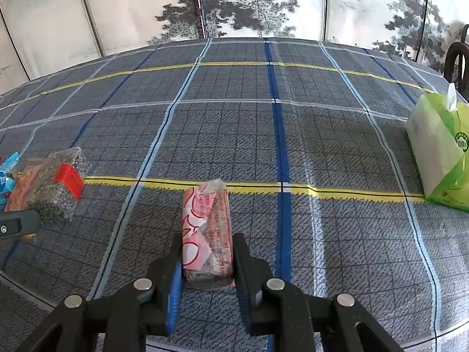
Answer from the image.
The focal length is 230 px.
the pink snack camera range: 104 millimetres
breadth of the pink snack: 22 millimetres
